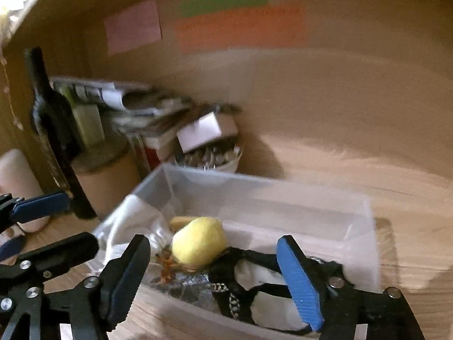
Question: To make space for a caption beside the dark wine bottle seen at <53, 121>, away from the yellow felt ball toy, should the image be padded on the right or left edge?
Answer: left

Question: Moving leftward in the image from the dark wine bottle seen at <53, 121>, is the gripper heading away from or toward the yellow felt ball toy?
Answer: away from

